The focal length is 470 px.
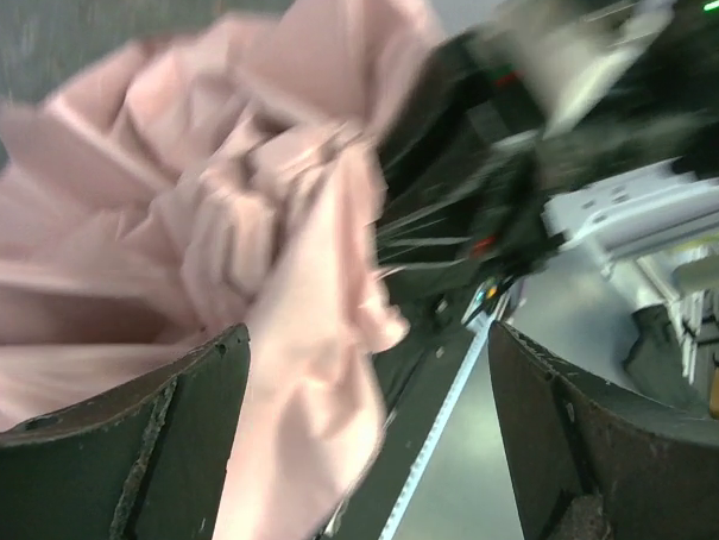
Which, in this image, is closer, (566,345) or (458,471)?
(458,471)

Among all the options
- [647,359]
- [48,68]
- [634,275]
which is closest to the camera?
[48,68]

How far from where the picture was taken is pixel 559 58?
163 millimetres

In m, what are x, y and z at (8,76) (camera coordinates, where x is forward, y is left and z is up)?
(0.386, 0.286, 0.157)

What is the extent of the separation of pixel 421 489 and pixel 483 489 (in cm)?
9.1

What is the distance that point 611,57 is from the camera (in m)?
0.155

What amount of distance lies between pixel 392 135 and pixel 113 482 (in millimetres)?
182

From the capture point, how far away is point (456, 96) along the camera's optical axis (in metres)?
0.191

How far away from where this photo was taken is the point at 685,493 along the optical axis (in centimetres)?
5.4

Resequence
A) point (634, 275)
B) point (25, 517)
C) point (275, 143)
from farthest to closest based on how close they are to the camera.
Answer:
point (634, 275), point (275, 143), point (25, 517)

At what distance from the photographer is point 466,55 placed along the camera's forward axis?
184 mm

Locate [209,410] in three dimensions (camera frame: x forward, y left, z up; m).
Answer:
(0.112, 0.036, -0.034)

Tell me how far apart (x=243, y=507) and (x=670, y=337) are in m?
0.821

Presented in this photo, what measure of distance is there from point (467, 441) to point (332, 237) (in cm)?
42.8

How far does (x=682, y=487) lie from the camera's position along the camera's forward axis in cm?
5.3

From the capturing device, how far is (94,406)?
8.6 centimetres

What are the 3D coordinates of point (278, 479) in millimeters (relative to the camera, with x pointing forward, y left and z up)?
(184, 32, -83)

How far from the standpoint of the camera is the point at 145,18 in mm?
470

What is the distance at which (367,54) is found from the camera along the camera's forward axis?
0.771 feet

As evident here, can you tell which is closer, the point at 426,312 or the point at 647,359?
the point at 426,312

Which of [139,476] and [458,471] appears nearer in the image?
[139,476]

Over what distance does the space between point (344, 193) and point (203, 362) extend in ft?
0.302

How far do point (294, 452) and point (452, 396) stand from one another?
0.377 m
